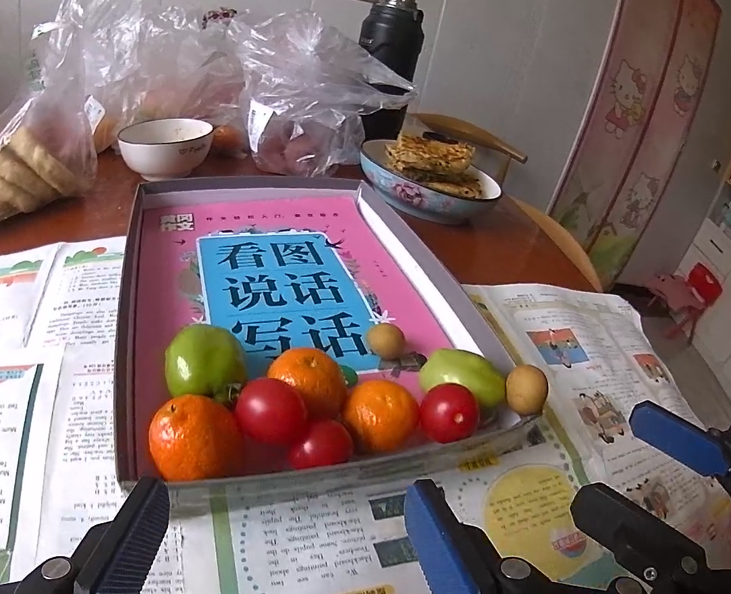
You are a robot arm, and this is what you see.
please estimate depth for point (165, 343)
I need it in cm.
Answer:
It's about 23.2 cm away.
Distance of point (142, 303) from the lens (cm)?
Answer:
Roughly 25.4 cm from the viewpoint.
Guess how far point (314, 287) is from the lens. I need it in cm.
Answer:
Depth: 30.9 cm.
